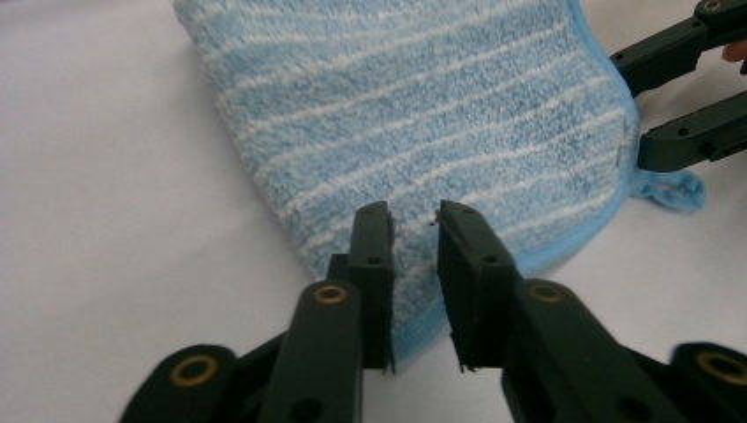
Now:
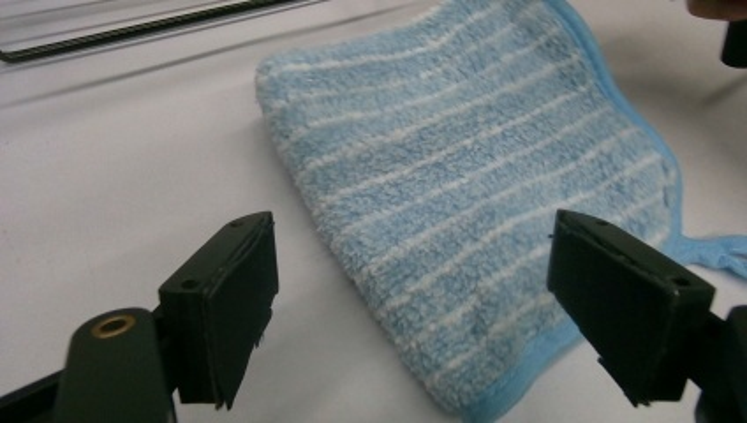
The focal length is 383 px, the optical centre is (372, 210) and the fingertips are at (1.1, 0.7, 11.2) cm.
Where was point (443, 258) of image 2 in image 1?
[372, 200]
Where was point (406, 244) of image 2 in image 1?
[336, 181]
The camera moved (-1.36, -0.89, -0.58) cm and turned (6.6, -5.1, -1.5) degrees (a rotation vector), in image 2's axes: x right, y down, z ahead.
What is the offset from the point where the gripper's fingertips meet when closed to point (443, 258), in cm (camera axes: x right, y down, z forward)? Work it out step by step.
Match in image 1: (372, 200)
Lens distortion: small
Without the rotation = (372, 200) rotated by (-6.6, 5.1, 1.5) degrees = (406, 245)
Shift in x = 406 - 443 = -37 px
Pixels from centre = 406 - 372 = 34 px
Depth = (focal length * move right - pixels from centre * move ahead) / shift = (383 * (-1.36) - 34 * (-0.58)) / (-37) = (-520.88 - (-19.72)) / (-37) = -501.16 / (-37) = 13.5 cm
Right of the camera = (x - centre x) * depth / focal length = (443 - 372) * 13.5 / 383 = 2.5 cm
Down from the camera = (y - centre y) * depth / focal length = (258 - 210) * 13.5 / 383 = 1.7 cm
Offset = (right, down, depth) - fingertips = (2.5, 1.7, 13.5) - (1.1, 0.7, 11.2) = (1.4, 1.0, 2.3) cm
Would the fingertips close on that exact spot? no
